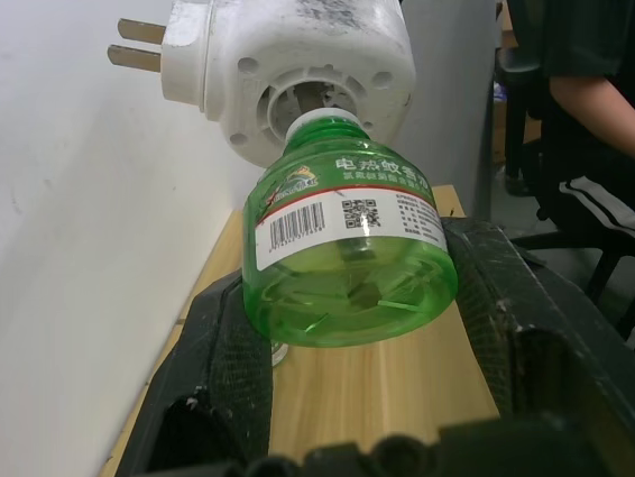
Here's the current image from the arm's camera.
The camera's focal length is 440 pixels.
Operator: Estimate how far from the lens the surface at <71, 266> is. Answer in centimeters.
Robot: 32.6 centimeters
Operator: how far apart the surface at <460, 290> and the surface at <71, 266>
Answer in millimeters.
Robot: 321 millimeters
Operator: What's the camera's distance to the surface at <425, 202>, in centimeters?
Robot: 8.6 centimeters
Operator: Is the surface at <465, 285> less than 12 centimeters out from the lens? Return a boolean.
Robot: True
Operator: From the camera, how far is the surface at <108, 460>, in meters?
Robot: 0.327 meters
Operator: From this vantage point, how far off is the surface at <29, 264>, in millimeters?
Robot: 289 millimeters
